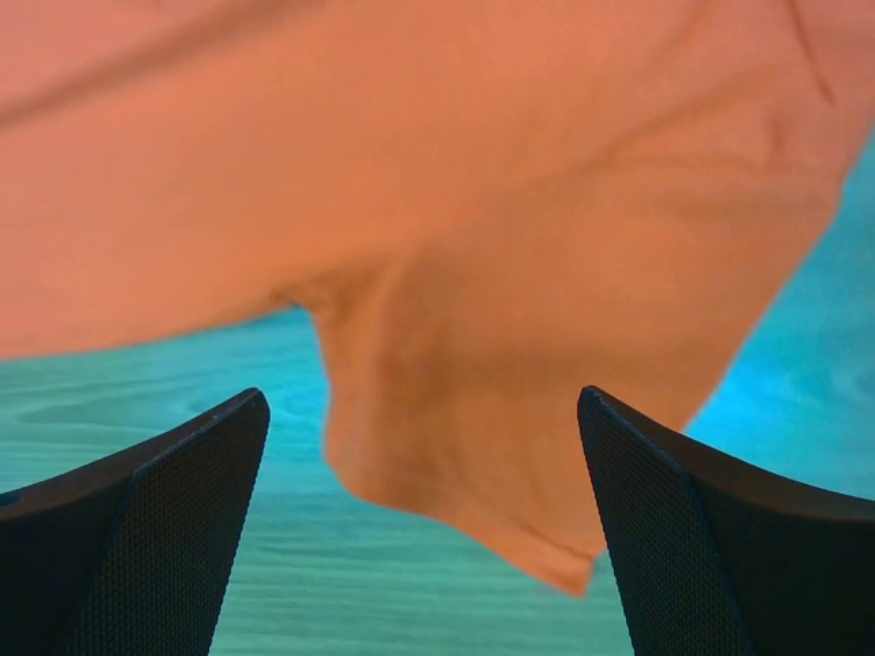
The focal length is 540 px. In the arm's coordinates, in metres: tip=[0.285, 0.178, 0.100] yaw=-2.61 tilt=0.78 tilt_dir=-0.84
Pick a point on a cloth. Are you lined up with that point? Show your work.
Cloth: pixel (521, 204)
Spot straight below the gripper: (465, 356)
Gap right in the image ≈ 0.024 m
Gap up in the image ≈ 0.062 m
Image right, in the arm's axes = (cos(yaw), sin(yaw)) = (cos(-2.61), sin(-2.61)) = (-0.862, -0.507)
Image up, in the arm's axes = (-sin(yaw), cos(yaw)) = (0.507, -0.862)
Move = gap right × image right + gap up × image up = 0.024 × (-0.862, -0.507) + 0.062 × (0.507, -0.862) = (0.011, -0.066) m
Goal = tip + move = (0.285, 0.178) + (0.011, -0.066) = (0.296, 0.112) m
Distance to move = √(0.011² + (-0.066)²) = 0.067 m
Lined up (within 0.02 m)? 0.067 ≥ 0.02, so no
